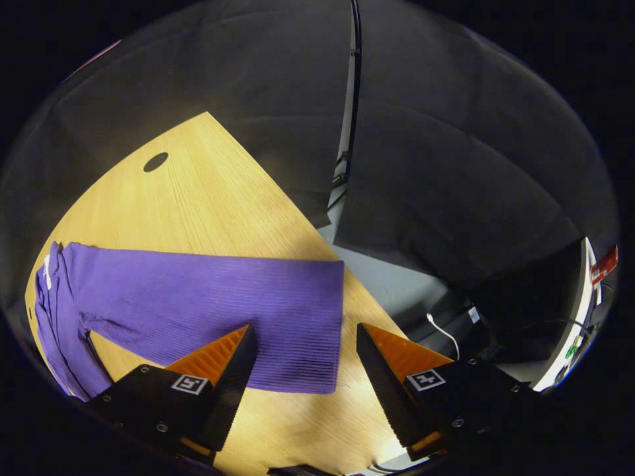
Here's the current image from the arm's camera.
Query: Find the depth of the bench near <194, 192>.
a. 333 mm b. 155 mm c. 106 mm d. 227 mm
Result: d
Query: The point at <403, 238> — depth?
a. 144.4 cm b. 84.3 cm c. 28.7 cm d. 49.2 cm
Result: b
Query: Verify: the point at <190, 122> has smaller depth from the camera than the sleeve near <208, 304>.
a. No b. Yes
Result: a
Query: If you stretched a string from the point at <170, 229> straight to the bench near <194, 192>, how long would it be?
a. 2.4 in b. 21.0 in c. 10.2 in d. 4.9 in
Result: a
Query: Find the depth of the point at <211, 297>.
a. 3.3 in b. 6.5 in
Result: b
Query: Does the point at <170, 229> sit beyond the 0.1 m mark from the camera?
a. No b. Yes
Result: b
